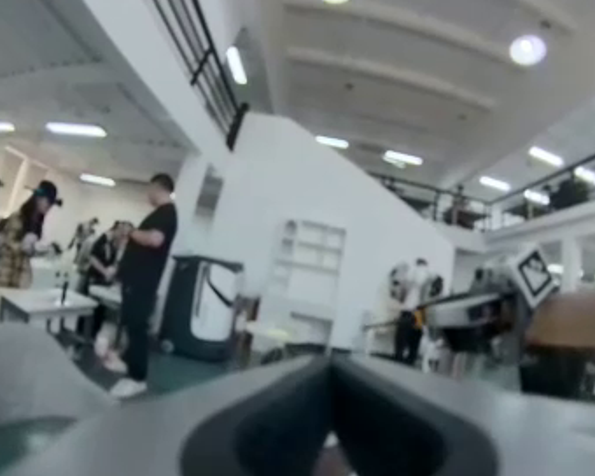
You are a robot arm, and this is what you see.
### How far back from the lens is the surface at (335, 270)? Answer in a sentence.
It's about 3.90 m away.

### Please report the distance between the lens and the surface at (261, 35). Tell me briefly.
Somewhere near 3.95 m.

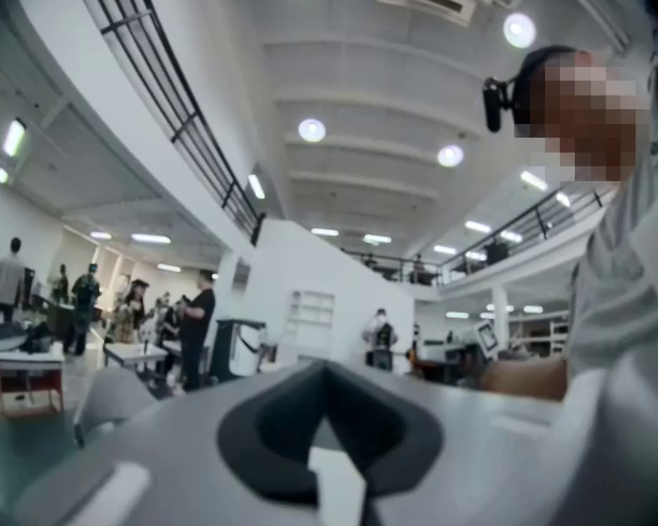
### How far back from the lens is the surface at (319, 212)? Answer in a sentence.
It's about 8.31 m away.

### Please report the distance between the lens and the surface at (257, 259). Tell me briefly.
Somewhere near 4.33 m.

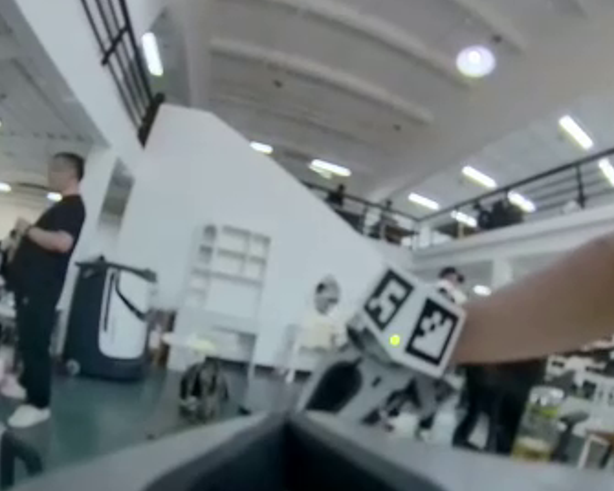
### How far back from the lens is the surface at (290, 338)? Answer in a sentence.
It's about 3.75 m away.

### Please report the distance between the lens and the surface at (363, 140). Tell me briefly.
Somewhere near 7.85 m.

